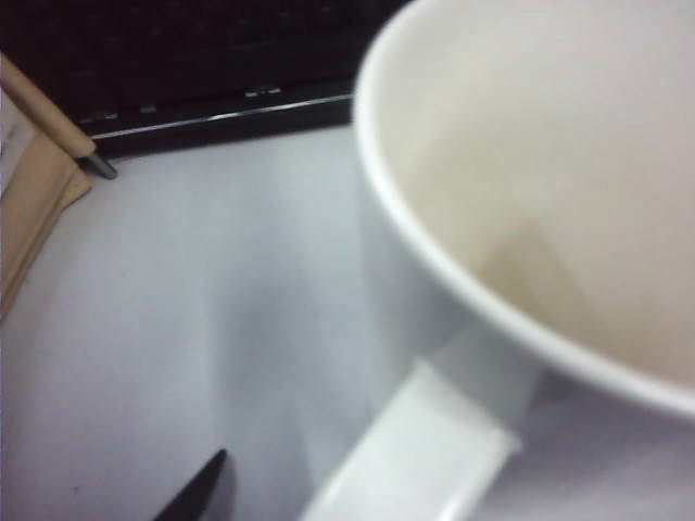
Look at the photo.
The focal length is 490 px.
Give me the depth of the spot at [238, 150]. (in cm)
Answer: Close to 23.3 centimetres.
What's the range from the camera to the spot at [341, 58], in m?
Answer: Roughly 0.223 metres.
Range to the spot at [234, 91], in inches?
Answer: Estimated at 8.7 inches.
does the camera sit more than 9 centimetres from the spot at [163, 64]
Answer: Yes
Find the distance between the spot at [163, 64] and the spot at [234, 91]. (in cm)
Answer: Straight line: 3.1 centimetres.
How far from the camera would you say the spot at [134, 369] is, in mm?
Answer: It's about 172 millimetres away.
